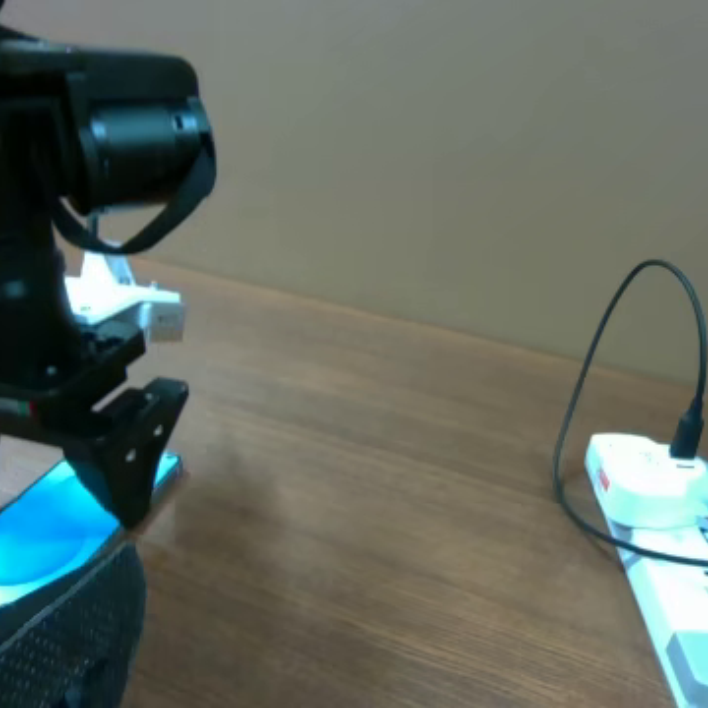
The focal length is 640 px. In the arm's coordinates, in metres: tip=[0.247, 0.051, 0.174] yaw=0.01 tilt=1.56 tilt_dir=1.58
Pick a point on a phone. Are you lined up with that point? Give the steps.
Phone: pixel (54, 530)
Where the gripper would land if lowered vertically: below the image
Error right in the image ~ -0.191 m
Error up in the image ~ 0.190 m
Image right, in the arm's axes = (cos(yaw), sin(yaw)) = (cos(0.01), sin(0.01)) = (1.000, 0.010)
Image up, in the arm's axes = (-sin(yaw), cos(yaw)) = (-0.010, 1.000)
Move = error right * image right + error up * image up = -0.191 * (1.000, 0.010) + 0.190 * (-0.010, 1.000) = (-0.193, 0.188) m
New position = tip + move = (0.247, 0.051) + (-0.193, 0.188) = (0.054, 0.239) m
Distance to move = sqrt((-0.193)**2 + 0.188**2) = 0.269 m
Lined up (within 0.02 m)? 0.269 >= 0.02, so no
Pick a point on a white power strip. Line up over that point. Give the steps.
White power strip: pixel (697, 600)
Where the gripper would land if lowered vertically: below the image
Error right in the image ~ 0.146 m
Error up in the image ~ 0.171 m
Image right, in the arm's axes = (cos(yaw), sin(yaw)) = (cos(0.01), sin(0.01)) = (1.000, 0.010)
Image up, in the arm's axes = (-sin(yaw), cos(yaw)) = (-0.010, 1.000)
Move = error right * image right + error up * image up = 0.146 * (1.000, 0.010) + 0.171 * (-0.010, 1.000) = (0.144, 0.172) m
New position = tip + move = (0.247, 0.051) + (0.144, 0.172) = (0.391, 0.223) m
Distance to move = sqrt(0.144**2 + 0.172**2) = 0.224 m
Lined up before the move (within 0.02 m)? 0.224 >= 0.02, so no
